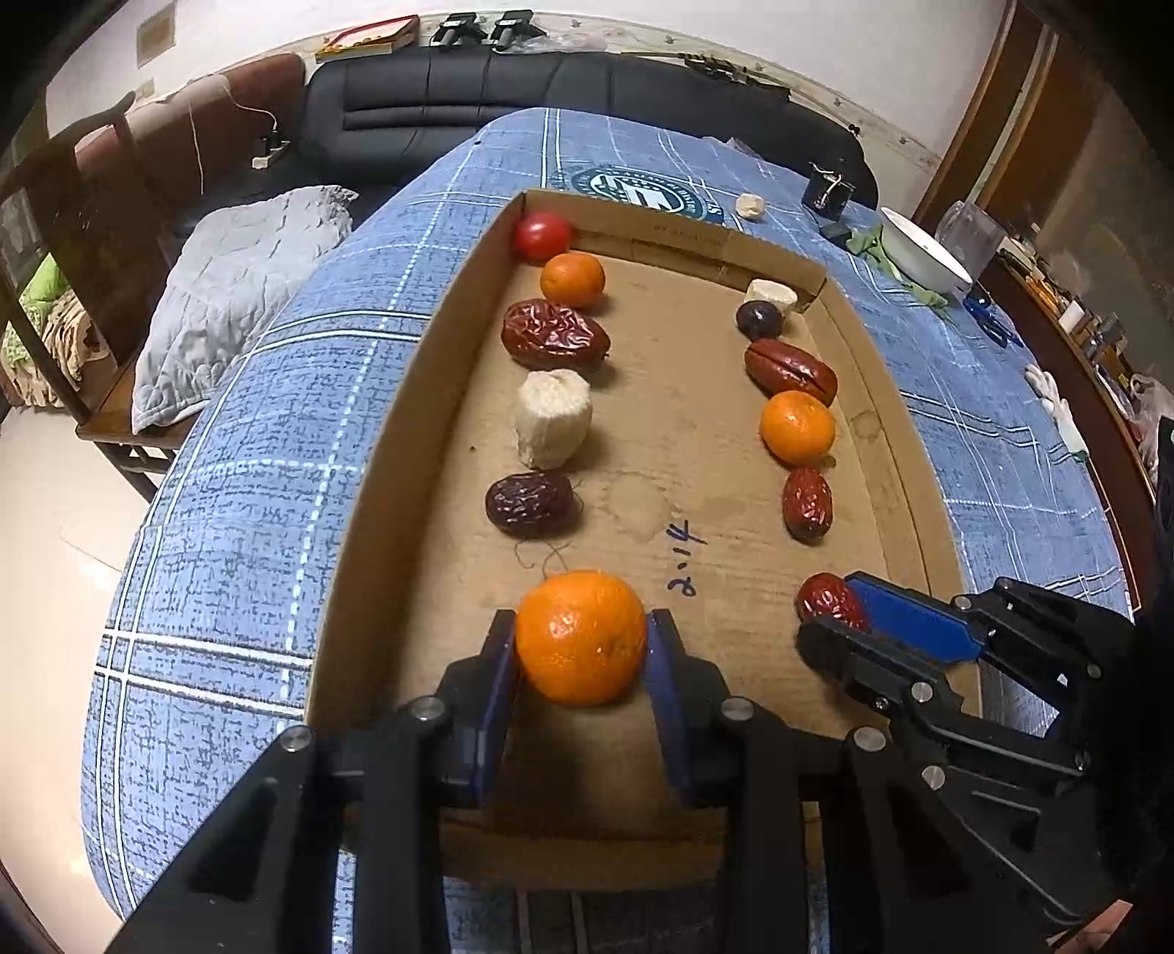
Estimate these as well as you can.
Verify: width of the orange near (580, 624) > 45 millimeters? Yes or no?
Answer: no
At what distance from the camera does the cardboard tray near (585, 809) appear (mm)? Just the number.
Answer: 103
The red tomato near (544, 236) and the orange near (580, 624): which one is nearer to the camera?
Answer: orange
